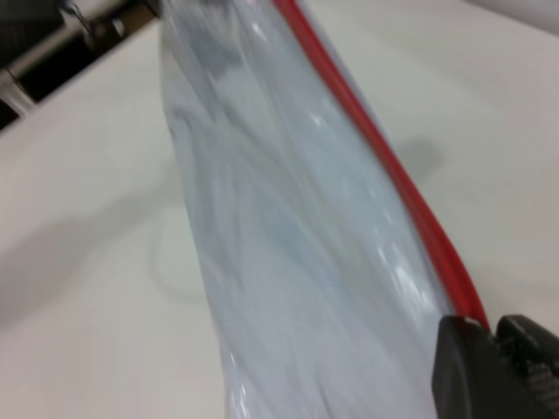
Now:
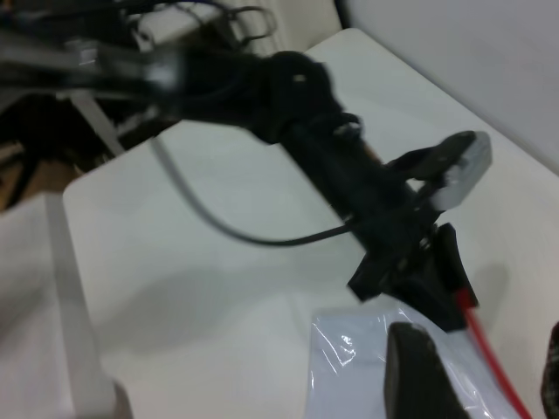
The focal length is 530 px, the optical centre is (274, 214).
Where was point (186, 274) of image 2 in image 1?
[30, 231]
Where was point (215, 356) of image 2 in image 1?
[47, 339]
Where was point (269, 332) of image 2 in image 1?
[122, 292]
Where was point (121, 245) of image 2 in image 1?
out of view
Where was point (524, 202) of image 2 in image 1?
[491, 38]
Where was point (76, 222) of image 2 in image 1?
out of view
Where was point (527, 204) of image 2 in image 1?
[496, 39]
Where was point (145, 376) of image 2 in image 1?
out of view
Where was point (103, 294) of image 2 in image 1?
out of view
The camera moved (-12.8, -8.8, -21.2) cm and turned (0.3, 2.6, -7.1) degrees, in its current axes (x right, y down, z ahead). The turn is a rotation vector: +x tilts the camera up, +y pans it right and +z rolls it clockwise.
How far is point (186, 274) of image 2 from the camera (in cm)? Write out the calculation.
Match in image 1: (30, 231)
Lens distortion: small
Without the rotation = (30, 231) rotated by (-0.3, -2.6, 7.1) degrees = (0, 202)
Shift in x = 0 - 186 = -186 px
Pixels from centre = 0 - 274 = -274 px
Depth = (focal length · move right - pixels from centre · move ahead) / shift = (530 · (-12.8) - (-274) · (-21.2)) / (-186) = (-6784 - 5808.8) / (-186) = -12592.8 / (-186) = 67.7 cm
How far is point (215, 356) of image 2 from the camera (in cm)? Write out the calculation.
Match in image 1: (47, 339)
Lens distortion: small
Without the rotation = (47, 339) rotated by (-0.3, -2.6, 7.1) degrees = (3, 313)
Shift in x = 3 - 215 = -212 px
Pixels from centre = 3 - 274 = -271 px
Depth = (focal length · move right - pixels from centre · move ahead) / shift = (530 · (-12.8) - (-271) · (-21.2)) / (-212) = (-6784 - 5745.2) / (-212) = -12529.2 / (-212) = 59.1 cm
